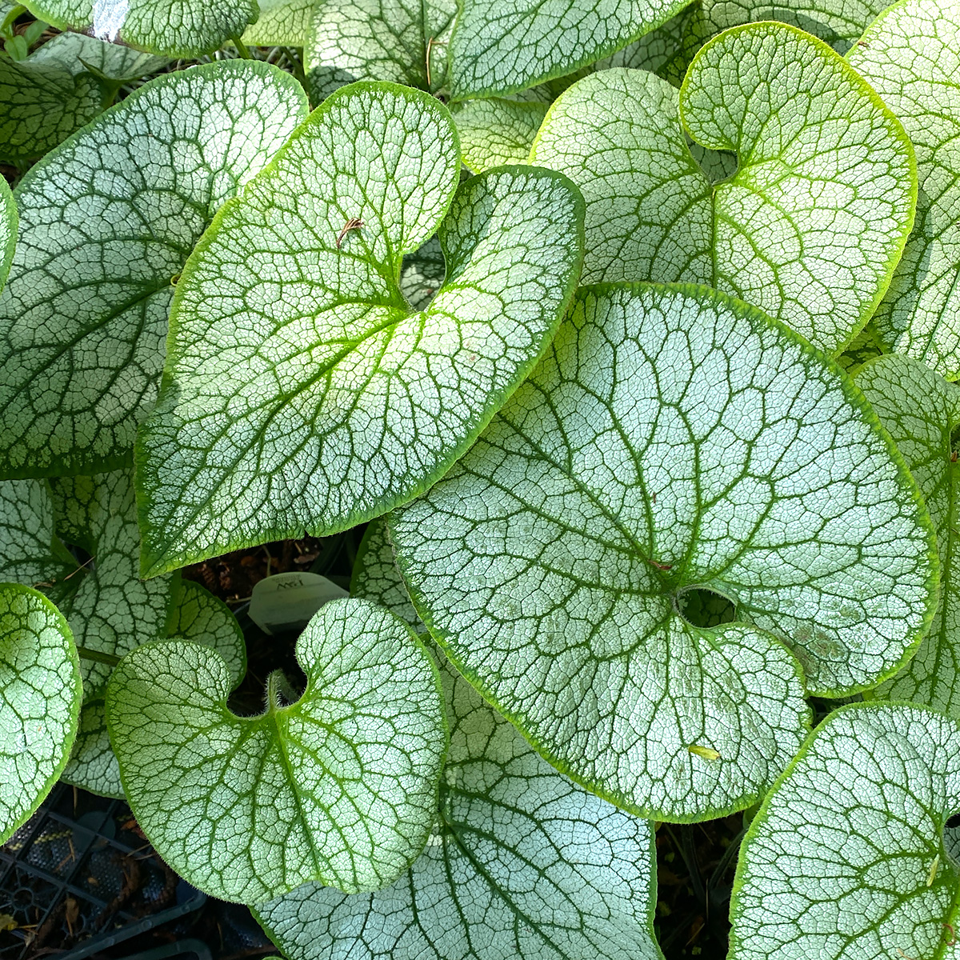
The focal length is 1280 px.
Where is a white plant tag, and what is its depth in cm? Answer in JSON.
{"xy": [290, 600], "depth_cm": 33.5}
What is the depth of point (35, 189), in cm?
30.2
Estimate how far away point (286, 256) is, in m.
0.28
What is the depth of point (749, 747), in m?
0.27
